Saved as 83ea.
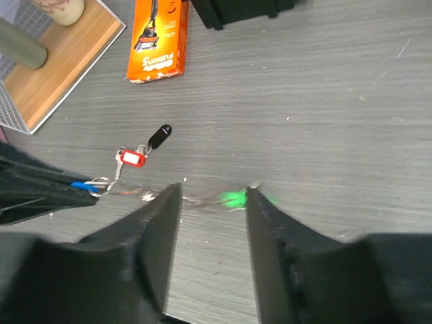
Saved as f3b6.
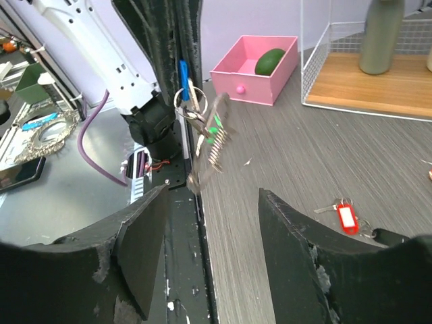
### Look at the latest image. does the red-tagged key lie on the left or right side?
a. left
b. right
b

